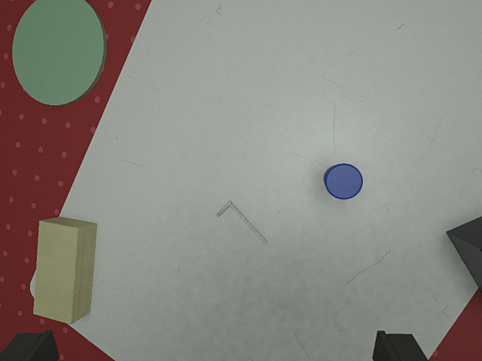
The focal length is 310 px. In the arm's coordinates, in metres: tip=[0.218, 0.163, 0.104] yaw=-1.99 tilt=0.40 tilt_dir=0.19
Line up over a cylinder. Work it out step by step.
Cylinder: pixel (343, 180)
Going straight down, the gripper lands at: (277, 238)
Error right in the picture ≈ 0.044 m
Error up in the picture ≈ 0.048 m
Picture right, in the arm's axes = (cos(yaw), sin(yaw)) = (cos(-1.99), sin(-1.99)) = (-0.407, -0.913)
Picture up, in the arm's axes = (-sin(yaw), cos(yaw)) = (0.913, -0.407)
Move = error right × picture right + error up × picture up = 0.044 × (-0.407, -0.913) + 0.048 × (0.913, -0.407) = (0.026, -0.060) m
New position = tip + move = (0.218, 0.163) + (0.026, -0.060) = (0.244, 0.103) m
Distance to move = √(0.026² + (-0.060)²) = 0.065 m
Lined up before moving (within 0.02 m)? 0.065 ≥ 0.02, so no
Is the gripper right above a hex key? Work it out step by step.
Hex key: pixel (242, 218)
Going straight down, the gripper lands at: (277, 238)
Error right in the picture ≈ -0.028 m
Error up in the picture ≈ 0.015 m
Picture right, in the arm's axes = (cos(yaw), sin(yaw)) = (cos(-1.99), sin(-1.99)) = (-0.407, -0.913)
Picture up, in the arm's axes = (-sin(yaw), cos(yaw)) = (0.913, -0.407)
Move = error right × picture right + error up × picture up = -0.028 × (-0.407, -0.913) + 0.015 × (0.913, -0.407) = (0.025, 0.019) m
New position = tip + move = (0.218, 0.163) + (0.025, 0.019) = (0.243, 0.182) m
Distance to move = √(0.025² + 0.019²) = 0.031 m
Lined up (within 0.02 m)? 0.031 ≥ 0.02, so no
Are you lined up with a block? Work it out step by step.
Block: pixel (65, 268)
Going straight down, the gripper lands at: (277, 238)
Error right in the picture ≈ -0.181 m
Error up in the picture ≈ -0.030 m
Picture right, in the arm's axes = (cos(yaw), sin(yaw)) = (cos(-1.99), sin(-1.99)) = (-0.407, -0.913)
Picture up, in the arm's axes = (-sin(yaw), cos(yaw)) = (0.913, -0.407)
Move = error right × picture right + error up × picture up = -0.181 × (-0.407, -0.913) + (-0.030) × (0.913, -0.407) = (0.046, 0.177) m
New position = tip + move = (0.218, 0.163) + (0.046, 0.177) = (0.264, 0.340) m
Distance to move = √(0.046² + 0.177²) = 0.183 m
Lined up (within 0.02 m)? 0.183 ≥ 0.02, so no
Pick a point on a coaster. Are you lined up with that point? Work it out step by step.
Coaster: pixel (59, 50)
Going straight down, the gripper lands at: (277, 238)
Error right in the picture ≈ -0.204 m
Error up in the picture ≈ 0.166 m
Picture right, in the arm's axes = (cos(yaw), sin(yaw)) = (cos(-1.99), sin(-1.99)) = (-0.407, -0.913)
Picture up, in the arm's axes = (-sin(yaw), cos(yaw)) = (0.913, -0.407)
Move = error right × picture right + error up × picture up = -0.204 × (-0.407, -0.913) + 0.166 × (0.913, -0.407) = (0.235, 0.119) m
New position = tip + move = (0.218, 0.163) + (0.235, 0.119) = (0.453, 0.282) m
Distance to move = √(0.235² + 0.119²) = 0.263 m
Lined up (within 0.02 m)? 0.263 ≥ 0.02, so no
